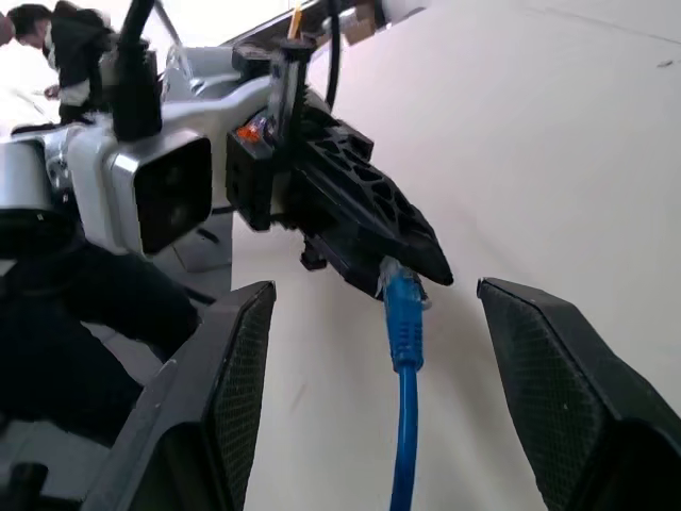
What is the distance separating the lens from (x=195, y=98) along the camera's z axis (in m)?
0.19

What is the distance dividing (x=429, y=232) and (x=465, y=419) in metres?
0.09

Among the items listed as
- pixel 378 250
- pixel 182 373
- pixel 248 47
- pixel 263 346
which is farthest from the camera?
pixel 248 47

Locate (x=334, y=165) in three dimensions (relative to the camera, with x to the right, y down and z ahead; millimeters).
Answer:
(-1, -32, 151)

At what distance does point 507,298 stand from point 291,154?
102mm

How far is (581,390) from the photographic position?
0.200ft

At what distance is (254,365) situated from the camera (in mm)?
80

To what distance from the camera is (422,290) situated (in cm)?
13.3

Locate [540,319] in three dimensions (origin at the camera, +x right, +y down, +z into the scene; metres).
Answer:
(0.036, 0.011, 0.074)

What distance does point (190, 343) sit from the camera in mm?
70

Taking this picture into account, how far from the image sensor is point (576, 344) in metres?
0.07

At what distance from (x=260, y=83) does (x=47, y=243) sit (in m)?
0.17

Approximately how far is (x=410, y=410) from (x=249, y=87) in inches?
5.50

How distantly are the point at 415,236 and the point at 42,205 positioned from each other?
0.22 meters

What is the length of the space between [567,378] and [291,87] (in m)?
0.12

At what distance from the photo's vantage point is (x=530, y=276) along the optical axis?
212mm

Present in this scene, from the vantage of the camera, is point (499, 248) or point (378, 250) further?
point (499, 248)

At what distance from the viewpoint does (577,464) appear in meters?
0.06

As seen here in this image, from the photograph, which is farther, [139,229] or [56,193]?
[56,193]

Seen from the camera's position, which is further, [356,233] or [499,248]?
[499,248]

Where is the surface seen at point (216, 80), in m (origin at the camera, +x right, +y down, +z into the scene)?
(-0.057, -0.083, 0.198)

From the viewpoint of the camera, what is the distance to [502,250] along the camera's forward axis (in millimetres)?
233

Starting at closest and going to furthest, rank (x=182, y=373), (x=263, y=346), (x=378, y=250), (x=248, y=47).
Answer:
(x=182, y=373) < (x=263, y=346) < (x=378, y=250) < (x=248, y=47)
